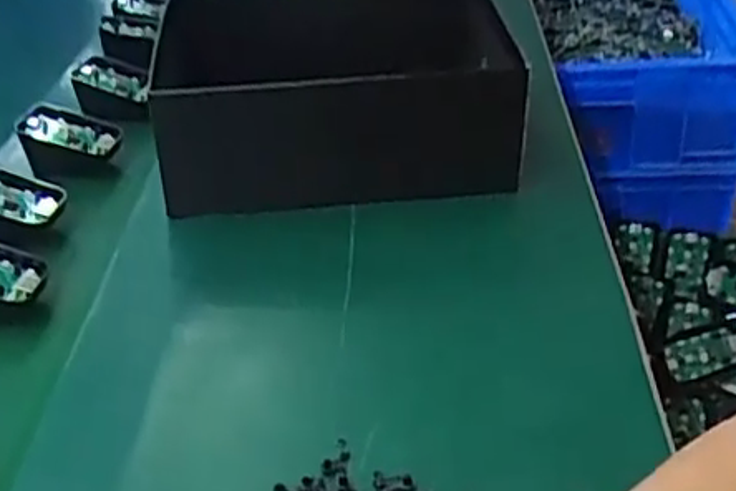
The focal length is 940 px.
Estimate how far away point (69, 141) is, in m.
0.656
